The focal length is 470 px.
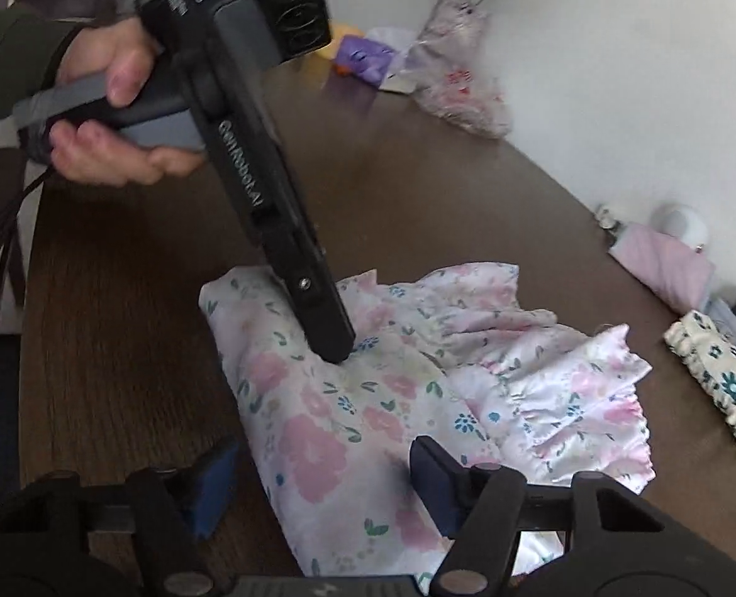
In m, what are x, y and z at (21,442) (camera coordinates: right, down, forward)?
(-0.127, 0.051, 0.133)

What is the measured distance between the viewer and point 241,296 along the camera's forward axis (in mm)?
201

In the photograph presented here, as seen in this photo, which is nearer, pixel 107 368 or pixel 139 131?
pixel 107 368

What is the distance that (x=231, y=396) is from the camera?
19.2 cm

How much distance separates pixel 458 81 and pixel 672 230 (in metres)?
0.534

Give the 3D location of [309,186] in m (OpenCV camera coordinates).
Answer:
(-0.046, -0.092, 0.374)

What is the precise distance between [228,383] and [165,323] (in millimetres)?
45

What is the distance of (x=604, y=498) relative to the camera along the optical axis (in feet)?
0.260

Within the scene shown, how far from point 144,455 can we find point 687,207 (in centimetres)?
75.3

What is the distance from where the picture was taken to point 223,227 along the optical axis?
0.285m

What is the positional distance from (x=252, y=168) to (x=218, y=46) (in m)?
0.051

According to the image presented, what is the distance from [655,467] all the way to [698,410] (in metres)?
0.168

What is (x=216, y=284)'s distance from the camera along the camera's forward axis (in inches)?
8.16

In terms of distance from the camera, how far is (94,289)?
204 millimetres

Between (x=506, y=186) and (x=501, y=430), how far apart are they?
0.495 m

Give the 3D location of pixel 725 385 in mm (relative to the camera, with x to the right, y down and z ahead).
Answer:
(384, 82, 387)

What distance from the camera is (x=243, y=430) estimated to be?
18.1cm

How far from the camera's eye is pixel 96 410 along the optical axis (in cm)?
15.9

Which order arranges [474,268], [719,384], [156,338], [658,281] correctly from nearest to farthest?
[156,338] → [474,268] → [719,384] → [658,281]

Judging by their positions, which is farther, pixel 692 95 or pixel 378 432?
pixel 692 95

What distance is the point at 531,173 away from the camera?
79.1 cm

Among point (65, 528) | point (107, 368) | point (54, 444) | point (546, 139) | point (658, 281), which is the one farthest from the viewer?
point (546, 139)

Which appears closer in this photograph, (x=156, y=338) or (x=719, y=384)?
(x=156, y=338)
